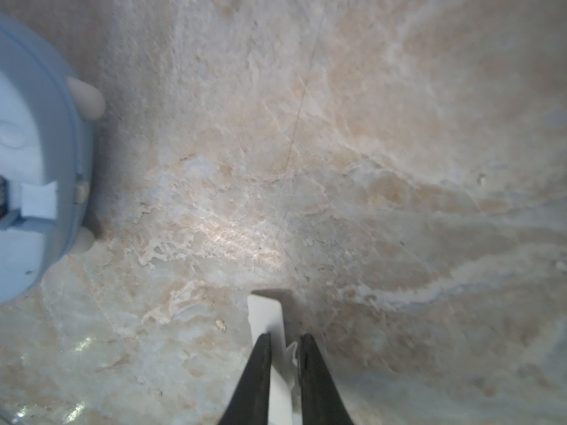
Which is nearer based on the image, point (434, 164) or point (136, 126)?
point (434, 164)

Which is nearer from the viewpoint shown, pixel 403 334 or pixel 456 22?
pixel 456 22

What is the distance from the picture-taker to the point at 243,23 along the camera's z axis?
0.080 metres

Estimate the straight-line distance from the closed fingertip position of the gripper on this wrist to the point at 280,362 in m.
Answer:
0.010

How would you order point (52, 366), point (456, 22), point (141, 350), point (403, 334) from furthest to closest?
1. point (52, 366)
2. point (141, 350)
3. point (403, 334)
4. point (456, 22)

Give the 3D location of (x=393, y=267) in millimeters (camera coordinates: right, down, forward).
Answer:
(39, 18, 83)

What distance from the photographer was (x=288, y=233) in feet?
0.298

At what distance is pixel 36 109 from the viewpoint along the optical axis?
6.8 centimetres

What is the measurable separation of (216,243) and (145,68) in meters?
0.069

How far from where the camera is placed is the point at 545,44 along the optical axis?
6.1 centimetres

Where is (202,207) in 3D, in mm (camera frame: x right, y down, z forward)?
(-33, -2, 98)

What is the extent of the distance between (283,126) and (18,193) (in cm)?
8.9

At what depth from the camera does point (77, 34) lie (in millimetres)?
97

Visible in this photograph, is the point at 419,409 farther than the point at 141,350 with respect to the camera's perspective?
No

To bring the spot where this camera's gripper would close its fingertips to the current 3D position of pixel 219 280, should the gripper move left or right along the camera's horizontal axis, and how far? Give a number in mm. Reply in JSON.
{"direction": "left", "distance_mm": 31}

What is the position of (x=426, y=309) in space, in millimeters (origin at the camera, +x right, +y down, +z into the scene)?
(51, 32, 83)

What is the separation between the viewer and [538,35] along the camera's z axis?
6.1 centimetres

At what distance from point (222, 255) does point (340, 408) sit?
0.064 m

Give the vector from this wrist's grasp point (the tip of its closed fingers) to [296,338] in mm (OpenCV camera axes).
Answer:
(2, -2, 4)

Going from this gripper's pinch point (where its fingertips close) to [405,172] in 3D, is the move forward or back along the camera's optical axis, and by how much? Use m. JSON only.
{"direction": "back", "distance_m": 0.019}

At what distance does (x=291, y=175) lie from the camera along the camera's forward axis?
8.6 centimetres

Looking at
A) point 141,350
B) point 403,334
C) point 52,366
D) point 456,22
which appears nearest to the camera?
point 456,22

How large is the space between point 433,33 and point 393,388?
115 mm

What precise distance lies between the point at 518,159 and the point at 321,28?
0.227 ft

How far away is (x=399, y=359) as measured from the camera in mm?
89

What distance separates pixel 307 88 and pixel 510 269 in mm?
85

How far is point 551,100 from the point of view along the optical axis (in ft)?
0.208
